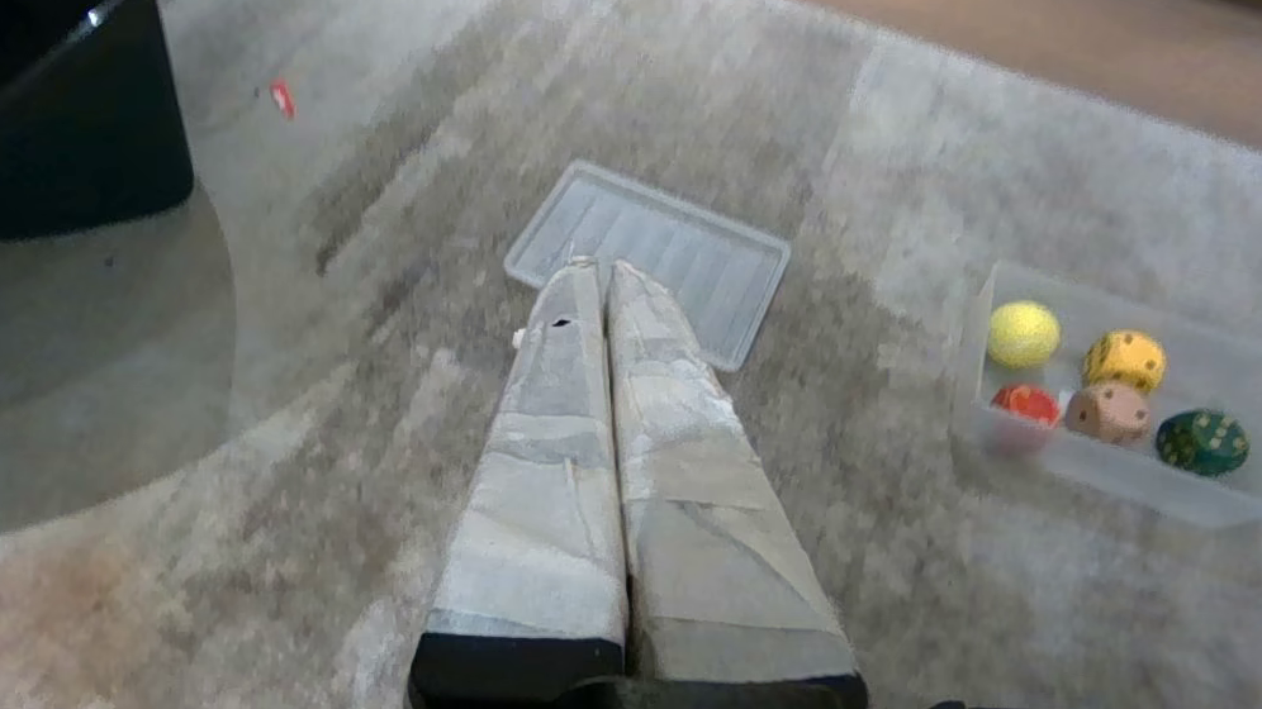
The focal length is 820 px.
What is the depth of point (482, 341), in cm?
84.3
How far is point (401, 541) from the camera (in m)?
0.732
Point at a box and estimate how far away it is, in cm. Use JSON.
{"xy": [1223, 370], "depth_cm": 80.8}
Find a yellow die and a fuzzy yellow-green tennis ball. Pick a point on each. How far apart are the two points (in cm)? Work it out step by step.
Yellow die: pixel (1127, 353), depth ≈ 78.8 cm
Fuzzy yellow-green tennis ball: pixel (1025, 332), depth ≈ 79.8 cm
Offset across the image ≈ 9.6 cm
Depth offset = 79.8 - 78.8 = 1.0 cm
Distance = √(offset across the image² + depth offset²) = √(9.6² + 1.0²) = 9.7 cm
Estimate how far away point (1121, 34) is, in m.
1.143
